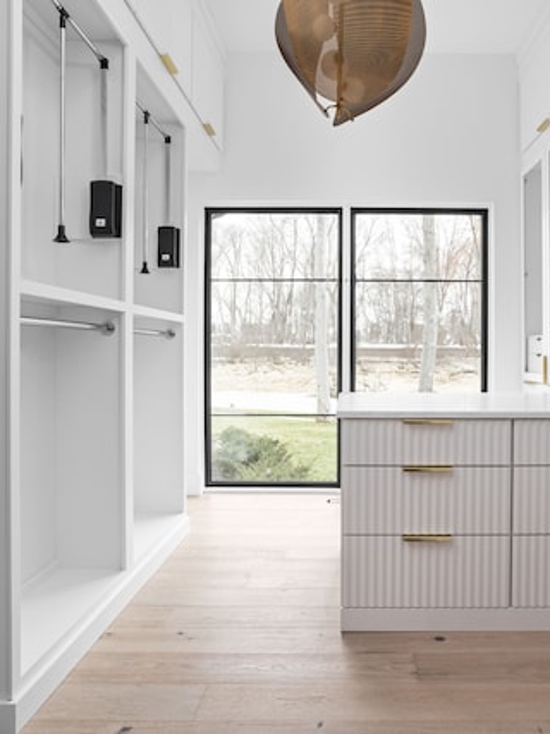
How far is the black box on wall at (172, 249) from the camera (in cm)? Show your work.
Edges: (172, 226), (171, 268)
True size ≈ 20.8 cm
Size in pixels = sqrt((172 - 171)^2 + (268 - 226)^2) = 42 px
Focal length ≈ 720 px
Depth = focal length * true size / size in pixels = 720 * 20.8 / 42 = 356.6 cm
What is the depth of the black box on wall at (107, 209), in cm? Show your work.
Edges: (105, 180), (105, 238)
True size ≈ 21.3 cm
Size in pixels = 238 - 180 = 58 px
Depth = focal length * true size / size in pixels = 720 * 21.3 / 58 = 264.4 cm
